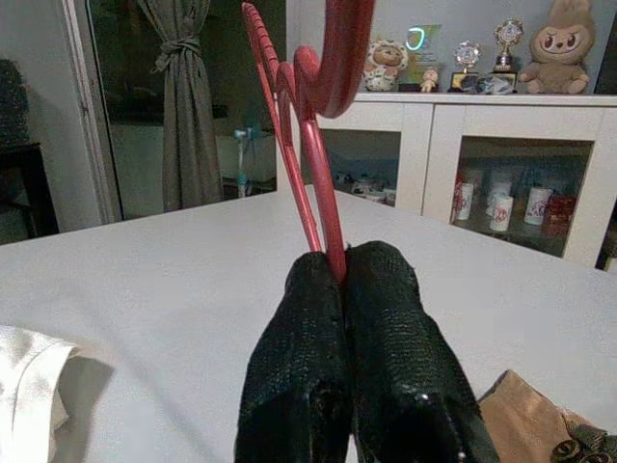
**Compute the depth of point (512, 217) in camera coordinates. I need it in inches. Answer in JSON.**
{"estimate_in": 39.4}

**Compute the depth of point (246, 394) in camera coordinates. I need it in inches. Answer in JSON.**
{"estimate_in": 2.5}

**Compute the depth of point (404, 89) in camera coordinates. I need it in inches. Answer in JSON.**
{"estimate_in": 45.8}

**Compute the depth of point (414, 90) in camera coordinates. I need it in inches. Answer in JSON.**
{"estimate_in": 45.1}

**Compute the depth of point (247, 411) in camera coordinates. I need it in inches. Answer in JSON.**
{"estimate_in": 2.4}

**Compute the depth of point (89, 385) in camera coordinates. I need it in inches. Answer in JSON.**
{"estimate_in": 11.4}

